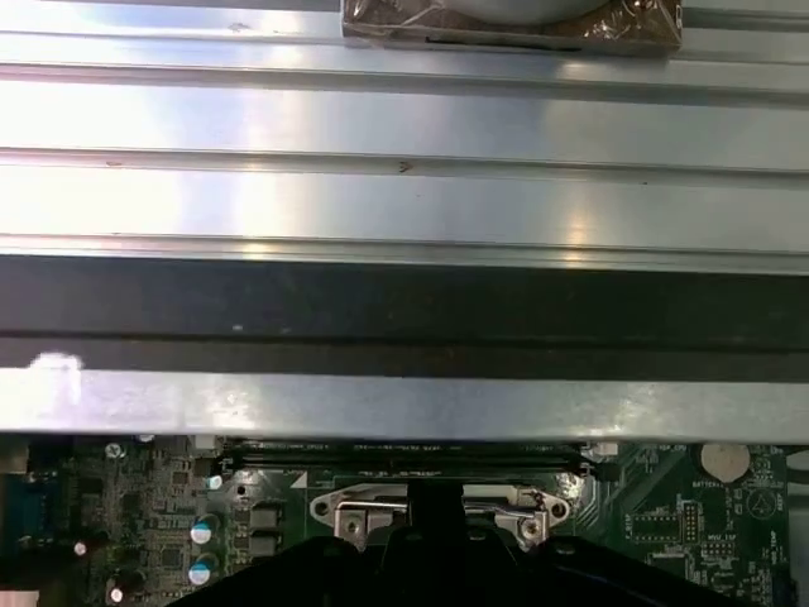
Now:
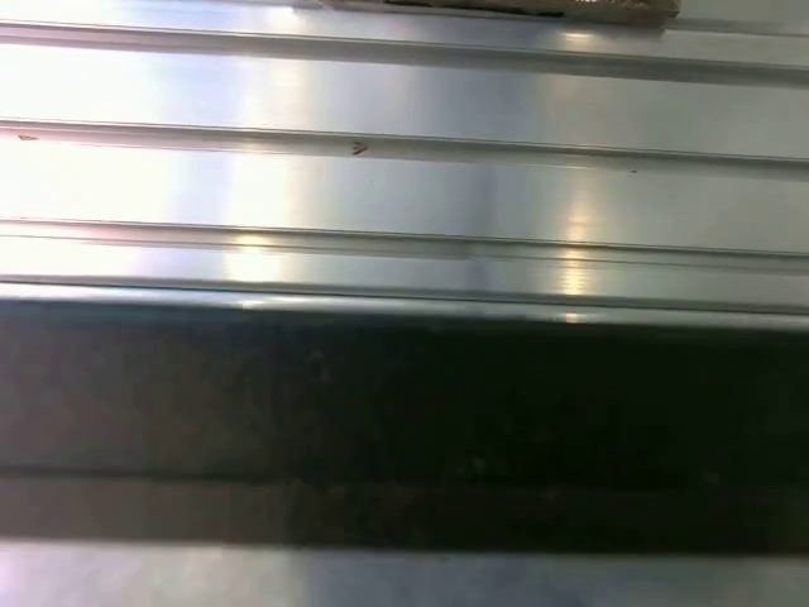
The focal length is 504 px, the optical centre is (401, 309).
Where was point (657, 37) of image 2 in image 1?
[662, 67]
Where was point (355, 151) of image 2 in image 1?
[401, 169]
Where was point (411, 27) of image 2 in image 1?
[448, 62]
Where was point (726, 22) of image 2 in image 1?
[721, 53]
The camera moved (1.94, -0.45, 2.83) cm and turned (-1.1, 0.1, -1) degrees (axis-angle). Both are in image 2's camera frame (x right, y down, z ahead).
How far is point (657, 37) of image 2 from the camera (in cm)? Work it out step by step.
In image 1: (662, 67)
Lens distortion: small
Corrected for the turn = (662, 67) rotated by (1.1, -0.1, 1) degrees = (668, 60)
Parallax in y = 60 - 37 = 23 px
Pixels from centre = 60 - 309 = -249 px
Depth = (focal length × move down - pixels from centre × move ahead) / parallax = (504 × (-0.45) - (-249) × 2.83) / 23 = (-226.8 - (-704.67)) / 23 = 477.87 / 23 = 20.8 cm
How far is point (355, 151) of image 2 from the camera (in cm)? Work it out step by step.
In image 1: (401, 169)
Lens distortion: small
Corrected for the turn = (401, 169) rotated by (1.1, -0.1, 1) degrees = (403, 159)
Parallax in x = 403 - 355 = 48 px
Pixels from centre = 403 - 401 = 2 px
Depth = (focal length × move right - pixels from centre × move ahead) / parallax = (504 × 1.94 - 2 × 2.83) / 48 = (977.76 - 5.66) / 48 = 972.1 / 48 = 20.3 cm
